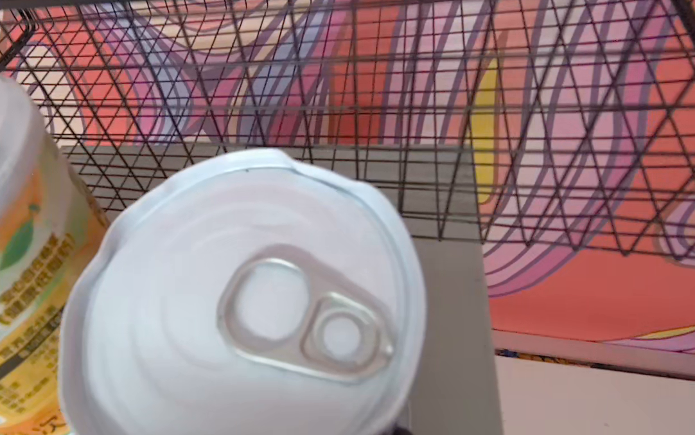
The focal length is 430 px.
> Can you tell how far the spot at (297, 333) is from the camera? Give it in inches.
3.2
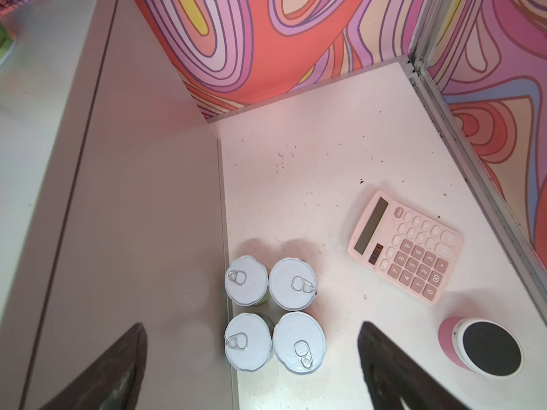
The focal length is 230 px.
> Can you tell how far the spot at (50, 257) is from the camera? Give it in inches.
5.0
